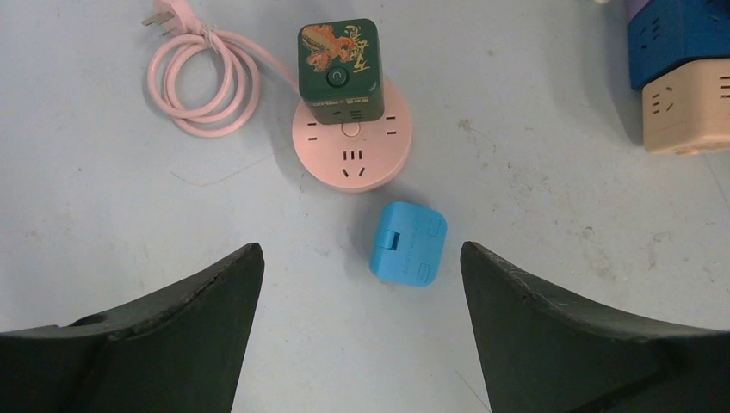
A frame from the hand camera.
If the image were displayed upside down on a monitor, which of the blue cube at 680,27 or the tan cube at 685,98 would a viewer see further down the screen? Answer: the blue cube
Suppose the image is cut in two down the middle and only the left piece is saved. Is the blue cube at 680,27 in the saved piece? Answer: no
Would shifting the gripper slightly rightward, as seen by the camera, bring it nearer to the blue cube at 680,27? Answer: yes
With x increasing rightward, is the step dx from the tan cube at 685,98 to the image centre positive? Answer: no
